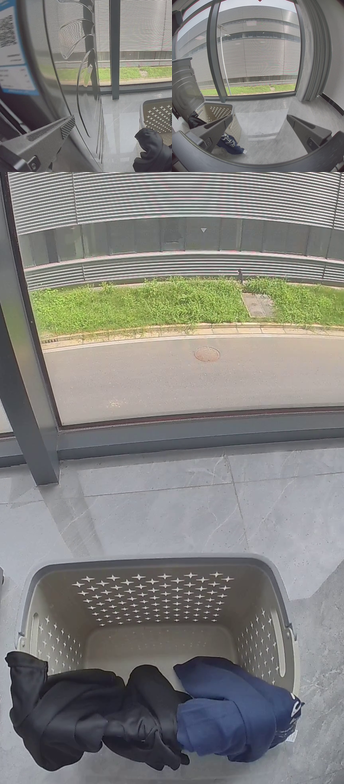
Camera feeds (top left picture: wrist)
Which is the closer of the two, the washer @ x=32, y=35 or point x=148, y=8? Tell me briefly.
Checking the washer @ x=32, y=35 against point x=148, y=8, the one with less depth is the washer @ x=32, y=35.
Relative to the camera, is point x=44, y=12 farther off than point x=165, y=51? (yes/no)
No
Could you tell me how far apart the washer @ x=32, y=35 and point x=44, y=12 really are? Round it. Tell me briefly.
Between the washer @ x=32, y=35 and point x=44, y=12, the distance is 3 cm.
